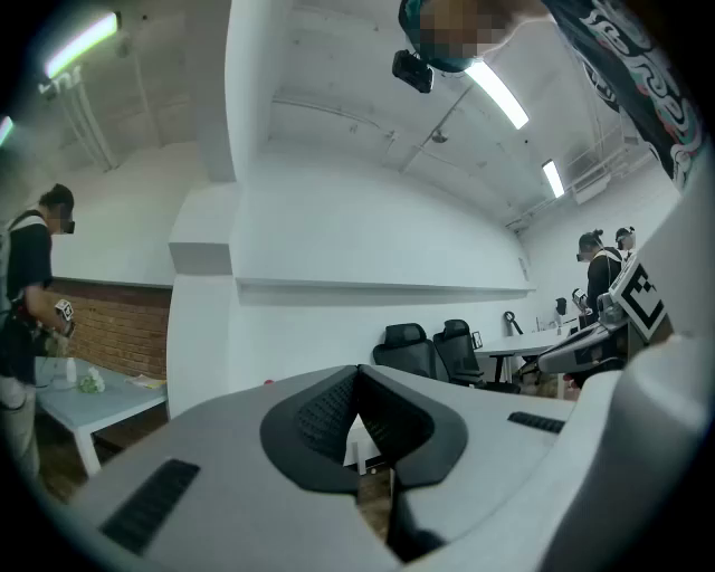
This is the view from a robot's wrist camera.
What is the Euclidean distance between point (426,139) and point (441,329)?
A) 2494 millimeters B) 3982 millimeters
A
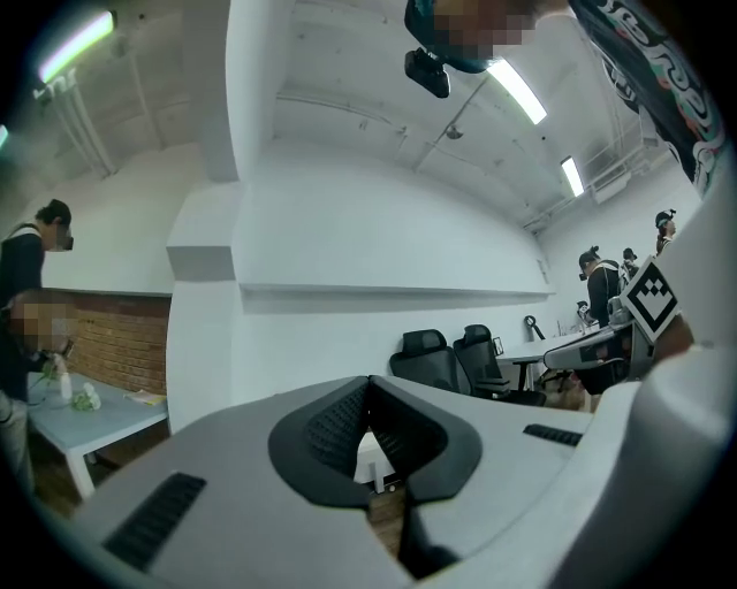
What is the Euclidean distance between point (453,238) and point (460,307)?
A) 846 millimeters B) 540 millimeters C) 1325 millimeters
A
